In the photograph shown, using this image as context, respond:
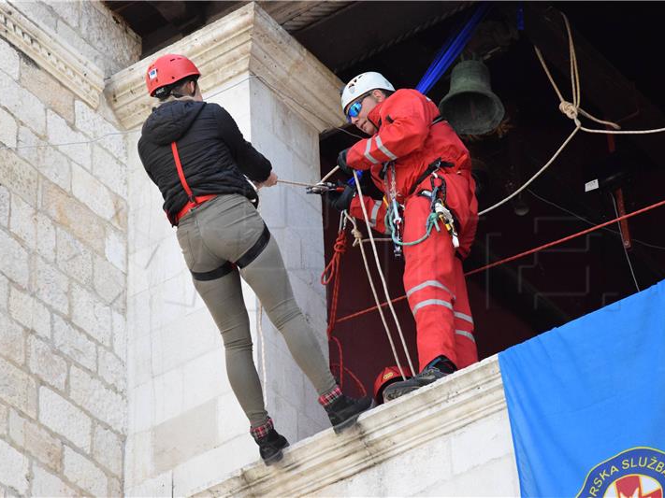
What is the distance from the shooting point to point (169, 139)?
35.9ft

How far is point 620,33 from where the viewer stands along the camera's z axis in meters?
14.4

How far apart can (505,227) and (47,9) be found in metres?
4.93

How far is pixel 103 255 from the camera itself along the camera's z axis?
500 inches

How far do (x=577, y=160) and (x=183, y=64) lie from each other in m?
5.23

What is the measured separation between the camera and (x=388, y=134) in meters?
11.6

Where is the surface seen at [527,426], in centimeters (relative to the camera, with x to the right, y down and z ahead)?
(76, 70, 974)

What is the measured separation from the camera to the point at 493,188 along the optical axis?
16.5 m

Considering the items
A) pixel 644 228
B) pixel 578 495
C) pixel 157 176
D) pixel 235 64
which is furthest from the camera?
pixel 644 228

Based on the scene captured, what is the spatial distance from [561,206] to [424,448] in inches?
221

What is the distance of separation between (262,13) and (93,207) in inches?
54.1

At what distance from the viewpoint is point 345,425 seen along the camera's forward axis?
1038 centimetres

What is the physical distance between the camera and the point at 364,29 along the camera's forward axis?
44.8 feet

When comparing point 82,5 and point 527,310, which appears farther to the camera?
point 527,310

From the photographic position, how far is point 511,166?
14.3 m

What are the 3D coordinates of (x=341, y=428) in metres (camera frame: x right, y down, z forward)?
(0.04, 0.75, 10.38)

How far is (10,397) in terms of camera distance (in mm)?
11276

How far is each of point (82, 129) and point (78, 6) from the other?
33.2 inches

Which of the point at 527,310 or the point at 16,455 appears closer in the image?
the point at 16,455

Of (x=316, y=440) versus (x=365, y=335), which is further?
(x=365, y=335)

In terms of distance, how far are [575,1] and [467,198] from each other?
2.44 meters

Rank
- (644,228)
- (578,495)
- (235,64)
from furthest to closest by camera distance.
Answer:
(644,228)
(235,64)
(578,495)

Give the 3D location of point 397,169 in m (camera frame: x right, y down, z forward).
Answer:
(0.31, -0.38, 11.92)
